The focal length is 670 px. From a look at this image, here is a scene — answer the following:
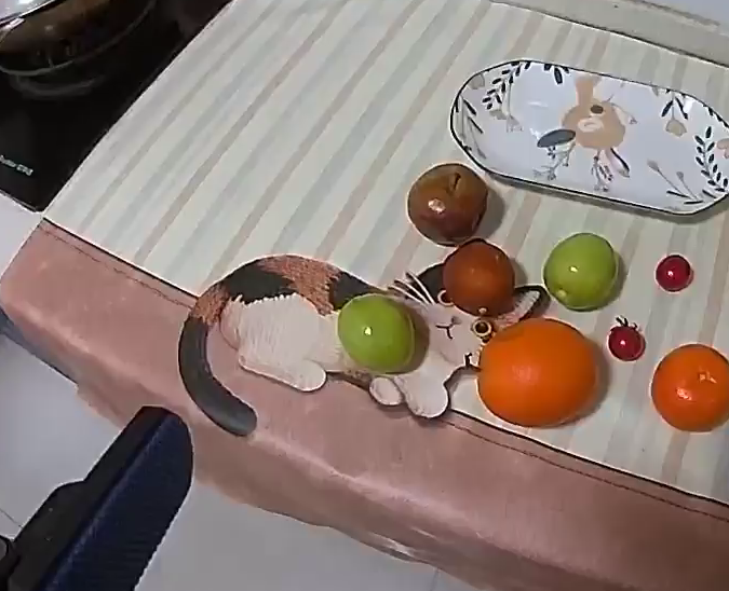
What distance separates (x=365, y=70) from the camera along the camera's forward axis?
0.686 m

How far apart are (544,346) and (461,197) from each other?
14.8cm

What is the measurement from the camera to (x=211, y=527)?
4.031 feet

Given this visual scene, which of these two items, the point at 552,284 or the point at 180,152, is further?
the point at 180,152

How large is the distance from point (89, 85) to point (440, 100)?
16.54 inches

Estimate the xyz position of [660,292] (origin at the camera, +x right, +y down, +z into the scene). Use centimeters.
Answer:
(24.5, 0.2, 51.5)

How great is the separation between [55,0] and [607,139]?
57.8 cm

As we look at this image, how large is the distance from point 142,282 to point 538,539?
0.399m

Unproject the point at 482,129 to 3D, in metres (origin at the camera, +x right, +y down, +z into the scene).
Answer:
(0.111, -0.157, 0.610)

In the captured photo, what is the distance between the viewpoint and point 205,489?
4.157 ft

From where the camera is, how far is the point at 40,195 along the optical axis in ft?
2.139

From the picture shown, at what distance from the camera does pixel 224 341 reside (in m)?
0.546

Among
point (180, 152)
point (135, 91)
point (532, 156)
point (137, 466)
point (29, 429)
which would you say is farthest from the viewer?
point (29, 429)

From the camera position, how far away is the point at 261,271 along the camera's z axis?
1.889 feet

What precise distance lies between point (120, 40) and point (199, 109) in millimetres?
152

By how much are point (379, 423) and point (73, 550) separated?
0.417 metres

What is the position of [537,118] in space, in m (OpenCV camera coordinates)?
(0.167, -0.172, 0.613)

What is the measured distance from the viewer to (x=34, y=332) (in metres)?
0.608

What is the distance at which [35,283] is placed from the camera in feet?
1.967

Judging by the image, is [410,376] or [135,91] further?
[135,91]

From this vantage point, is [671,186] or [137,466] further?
[671,186]

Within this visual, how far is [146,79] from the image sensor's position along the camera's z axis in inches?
28.45

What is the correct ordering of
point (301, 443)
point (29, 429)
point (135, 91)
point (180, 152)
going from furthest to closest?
point (29, 429) → point (135, 91) → point (180, 152) → point (301, 443)
